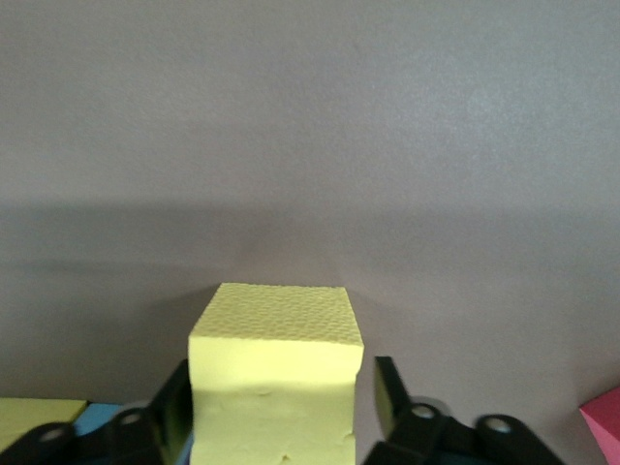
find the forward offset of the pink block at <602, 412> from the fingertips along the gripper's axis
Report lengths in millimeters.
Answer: 22 millimeters.
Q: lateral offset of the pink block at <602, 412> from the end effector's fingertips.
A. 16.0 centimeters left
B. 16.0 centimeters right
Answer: B
